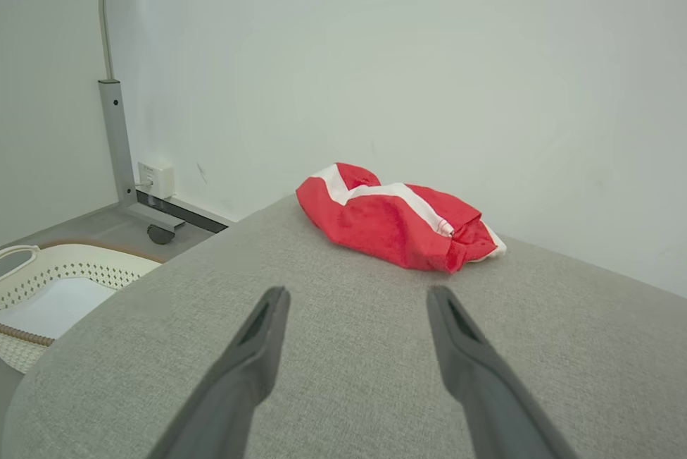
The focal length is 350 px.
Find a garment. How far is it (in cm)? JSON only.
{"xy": [393, 221], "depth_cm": 34.8}
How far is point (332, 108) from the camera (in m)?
0.723
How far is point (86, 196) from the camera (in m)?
0.829
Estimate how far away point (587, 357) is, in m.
0.276
